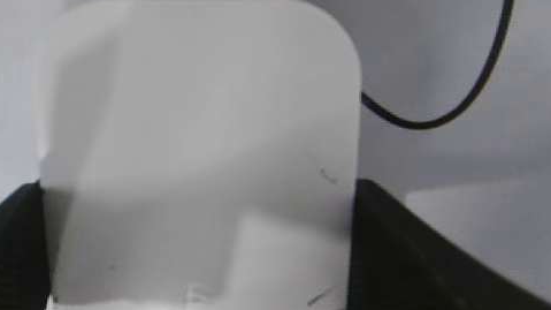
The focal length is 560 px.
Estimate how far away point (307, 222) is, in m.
0.110
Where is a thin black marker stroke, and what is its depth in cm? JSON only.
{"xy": [490, 66], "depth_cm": 13.4}
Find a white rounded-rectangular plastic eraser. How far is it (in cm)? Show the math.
Position in the image: (204, 178)
Edge pixels: (44, 196), (352, 196)
Apparent size = 352 - 44 = 308 px
Physical size: about 6.0 cm
Distance = focal length * physical size / apparent size = 560 * 6.0 / 308 = 10.9 cm
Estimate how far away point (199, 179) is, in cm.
10.9
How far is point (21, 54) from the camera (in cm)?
13.8
